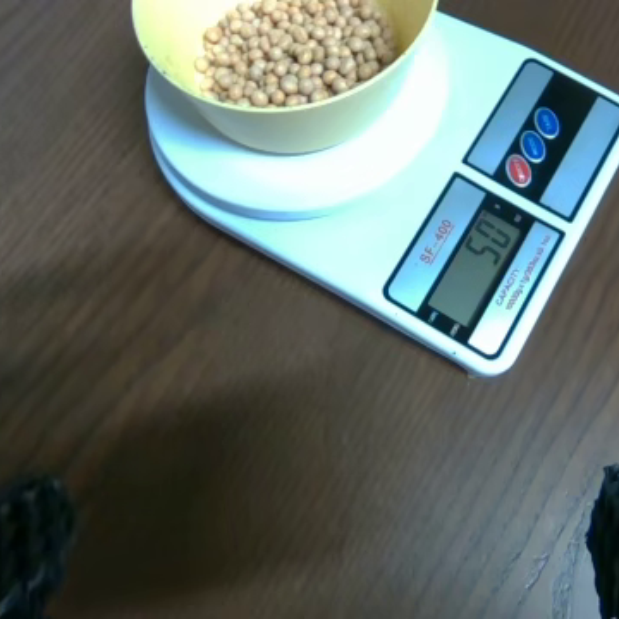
Q: Would a person facing the camera need to reach to their left to get the scale near <429, 217>?
A: yes
Q: In a 1x2 grid whose cells are indexed by decreasing x, which cell contains the scale near <429, 217>, column 1 or column 0?
A: column 0
